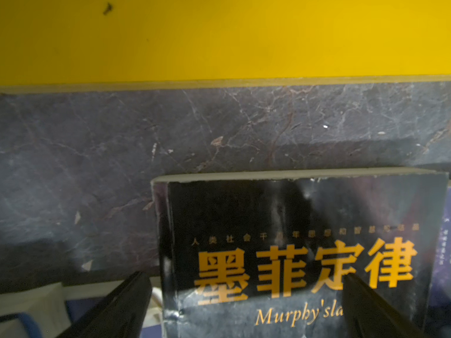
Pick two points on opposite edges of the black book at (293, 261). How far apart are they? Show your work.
True size ~ 14.5 cm
Edge pixels: (161, 265), (433, 257)
Size in pixels = sqrt((433 - 161)**2 + (265 - 257)**2) = 272 px
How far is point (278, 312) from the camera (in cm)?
10.1
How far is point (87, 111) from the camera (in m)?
0.089
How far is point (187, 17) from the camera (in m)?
0.083
